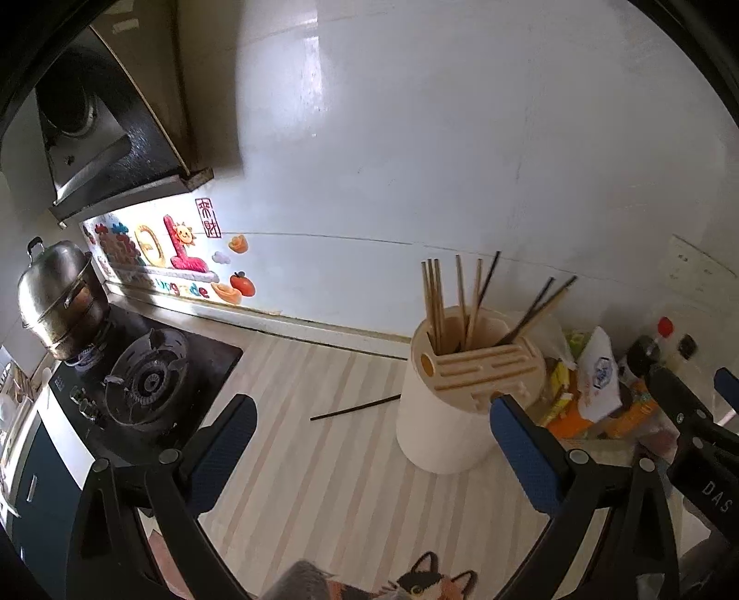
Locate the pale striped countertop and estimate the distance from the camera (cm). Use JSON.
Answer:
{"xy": [324, 485], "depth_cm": 33.3}

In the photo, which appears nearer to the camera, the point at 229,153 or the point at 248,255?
the point at 229,153

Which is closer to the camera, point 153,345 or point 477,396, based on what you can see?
point 477,396

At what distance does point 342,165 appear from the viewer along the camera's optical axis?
11.31 inches

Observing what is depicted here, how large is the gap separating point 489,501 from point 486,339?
23.4cm

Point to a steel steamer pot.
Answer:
[60, 305]

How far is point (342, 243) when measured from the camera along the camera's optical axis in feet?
1.195

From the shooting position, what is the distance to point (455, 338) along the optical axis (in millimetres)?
295

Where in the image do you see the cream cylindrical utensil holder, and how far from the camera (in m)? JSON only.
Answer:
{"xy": [451, 416], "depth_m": 0.229}

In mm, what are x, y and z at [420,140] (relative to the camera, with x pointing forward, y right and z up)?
(248, 48, 177)

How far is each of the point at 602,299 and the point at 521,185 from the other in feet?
0.684

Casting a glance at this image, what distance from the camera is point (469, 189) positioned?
0.887 ft

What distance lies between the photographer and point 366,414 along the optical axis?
413 millimetres

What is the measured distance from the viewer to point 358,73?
0.681ft

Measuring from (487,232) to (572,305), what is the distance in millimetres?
170

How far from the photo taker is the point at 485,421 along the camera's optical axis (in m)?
0.219

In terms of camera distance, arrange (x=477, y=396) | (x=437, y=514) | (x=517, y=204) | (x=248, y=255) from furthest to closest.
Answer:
1. (x=248, y=255)
2. (x=437, y=514)
3. (x=517, y=204)
4. (x=477, y=396)

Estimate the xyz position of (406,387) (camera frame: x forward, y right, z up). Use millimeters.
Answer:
(289, 34, -78)

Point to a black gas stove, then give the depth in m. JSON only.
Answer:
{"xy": [148, 383], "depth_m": 0.408}

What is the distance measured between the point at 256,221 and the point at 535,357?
0.395 metres

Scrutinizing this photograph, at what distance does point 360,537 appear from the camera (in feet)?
0.917
